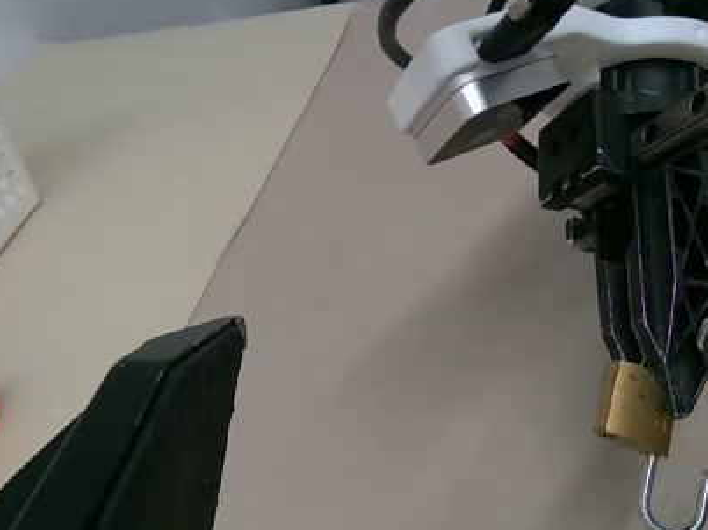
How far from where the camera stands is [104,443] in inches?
2.64

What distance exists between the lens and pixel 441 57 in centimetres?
19.0

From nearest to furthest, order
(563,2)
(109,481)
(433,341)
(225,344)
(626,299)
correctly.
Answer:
(109,481), (225,344), (563,2), (626,299), (433,341)

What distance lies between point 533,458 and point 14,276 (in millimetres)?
372

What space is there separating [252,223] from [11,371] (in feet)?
0.53

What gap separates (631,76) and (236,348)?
0.16 m

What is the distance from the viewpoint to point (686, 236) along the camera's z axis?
0.19m

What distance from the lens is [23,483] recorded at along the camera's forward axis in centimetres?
6.6

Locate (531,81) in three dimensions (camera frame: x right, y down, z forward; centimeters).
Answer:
(5.0, -5.2, 19.3)

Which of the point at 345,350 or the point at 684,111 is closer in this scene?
the point at 684,111

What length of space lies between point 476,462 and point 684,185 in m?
0.13

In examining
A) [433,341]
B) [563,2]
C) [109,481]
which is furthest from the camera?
[433,341]

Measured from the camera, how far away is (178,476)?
2.99 inches

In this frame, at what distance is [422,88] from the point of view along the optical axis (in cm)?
19.8

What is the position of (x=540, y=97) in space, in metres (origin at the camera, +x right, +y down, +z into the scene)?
(0.054, -0.049, 0.199)

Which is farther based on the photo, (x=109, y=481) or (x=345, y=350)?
(x=345, y=350)

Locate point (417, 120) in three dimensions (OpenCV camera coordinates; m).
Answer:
(0.019, -0.042, 0.202)

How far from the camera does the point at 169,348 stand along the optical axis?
3.26 inches

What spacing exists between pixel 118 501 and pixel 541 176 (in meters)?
0.19

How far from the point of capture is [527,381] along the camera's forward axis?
289 millimetres

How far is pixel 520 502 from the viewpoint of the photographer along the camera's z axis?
0.811ft

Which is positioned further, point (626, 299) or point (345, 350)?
point (345, 350)
